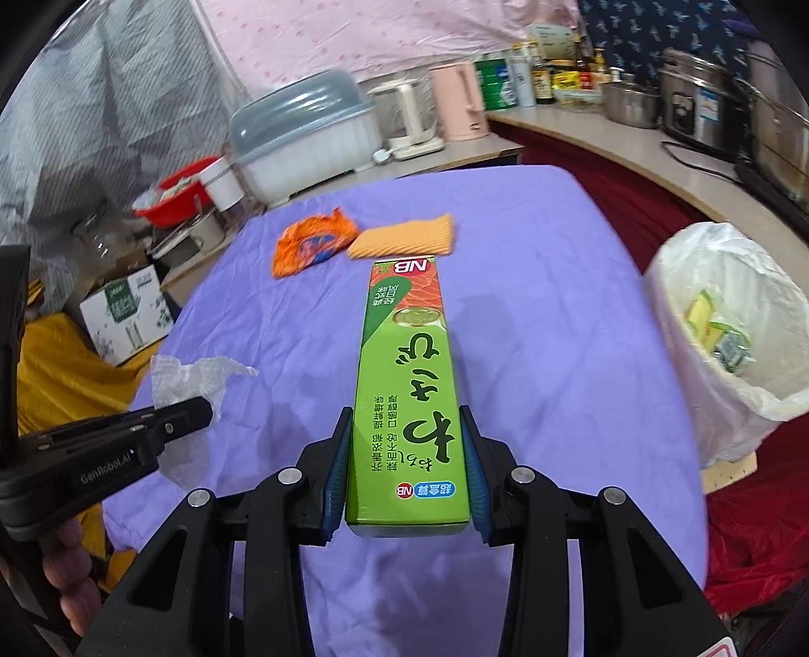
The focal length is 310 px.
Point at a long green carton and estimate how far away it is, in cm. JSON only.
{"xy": [407, 384], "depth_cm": 12.0}
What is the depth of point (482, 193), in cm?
44.3
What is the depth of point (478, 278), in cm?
31.7
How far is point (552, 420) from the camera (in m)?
0.20
